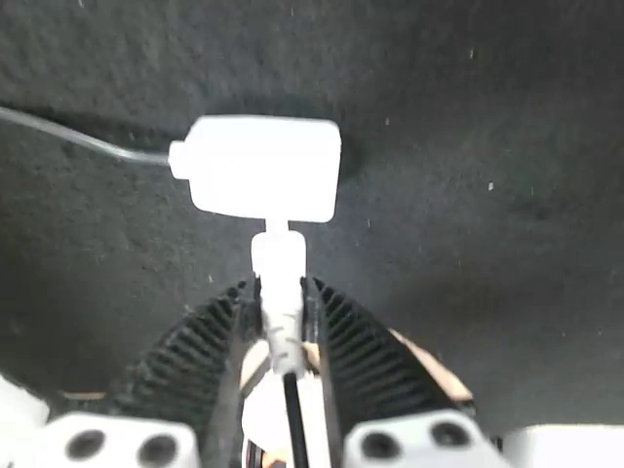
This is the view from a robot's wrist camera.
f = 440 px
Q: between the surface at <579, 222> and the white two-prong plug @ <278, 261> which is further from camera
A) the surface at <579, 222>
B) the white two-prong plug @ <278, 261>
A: A
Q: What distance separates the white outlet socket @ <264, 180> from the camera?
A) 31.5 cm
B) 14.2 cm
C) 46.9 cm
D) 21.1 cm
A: B
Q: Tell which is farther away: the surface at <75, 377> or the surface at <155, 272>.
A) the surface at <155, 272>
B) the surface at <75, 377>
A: B
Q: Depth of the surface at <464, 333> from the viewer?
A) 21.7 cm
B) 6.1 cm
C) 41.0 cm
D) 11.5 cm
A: A
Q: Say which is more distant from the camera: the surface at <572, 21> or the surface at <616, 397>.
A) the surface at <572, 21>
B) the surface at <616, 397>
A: B
